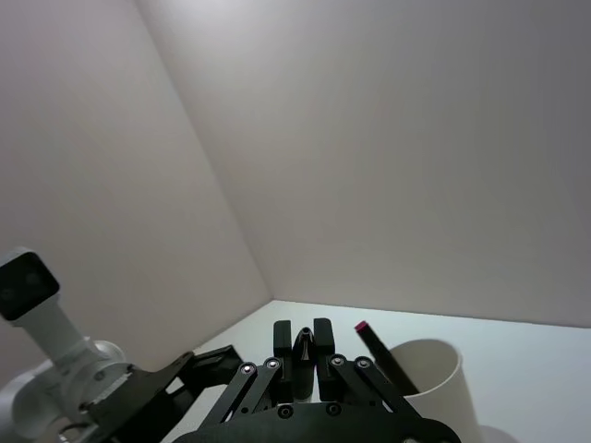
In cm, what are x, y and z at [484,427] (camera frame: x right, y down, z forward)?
(19.9, 21.5, 37.6)

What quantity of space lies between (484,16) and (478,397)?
1.397 ft

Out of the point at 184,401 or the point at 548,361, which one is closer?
the point at 184,401

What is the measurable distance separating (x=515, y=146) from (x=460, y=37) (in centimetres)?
14.1

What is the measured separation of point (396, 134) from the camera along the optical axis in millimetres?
538

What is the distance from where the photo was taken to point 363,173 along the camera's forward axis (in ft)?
2.046

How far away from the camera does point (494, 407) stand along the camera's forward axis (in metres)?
0.394

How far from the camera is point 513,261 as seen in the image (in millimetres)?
479

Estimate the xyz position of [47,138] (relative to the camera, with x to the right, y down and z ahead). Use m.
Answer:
(-0.538, -0.182, 0.788)

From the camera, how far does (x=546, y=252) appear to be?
440mm

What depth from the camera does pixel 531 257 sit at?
45.9cm

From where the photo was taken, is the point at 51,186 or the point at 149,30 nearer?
the point at 51,186

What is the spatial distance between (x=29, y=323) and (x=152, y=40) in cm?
88.8

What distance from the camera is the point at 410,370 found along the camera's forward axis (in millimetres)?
366

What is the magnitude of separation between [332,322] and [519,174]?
18.92 inches

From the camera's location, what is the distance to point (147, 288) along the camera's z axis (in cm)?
90.5

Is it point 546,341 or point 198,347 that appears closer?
point 546,341

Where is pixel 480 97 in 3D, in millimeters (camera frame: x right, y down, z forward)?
(220, -147, 425)

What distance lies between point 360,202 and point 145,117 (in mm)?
610

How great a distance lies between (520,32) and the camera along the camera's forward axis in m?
0.368

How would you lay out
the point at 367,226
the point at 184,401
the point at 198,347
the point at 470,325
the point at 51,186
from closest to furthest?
the point at 184,401 → the point at 470,325 → the point at 367,226 → the point at 51,186 → the point at 198,347

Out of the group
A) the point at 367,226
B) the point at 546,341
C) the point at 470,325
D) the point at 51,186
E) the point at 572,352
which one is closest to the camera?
the point at 572,352

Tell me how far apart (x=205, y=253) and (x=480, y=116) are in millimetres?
762
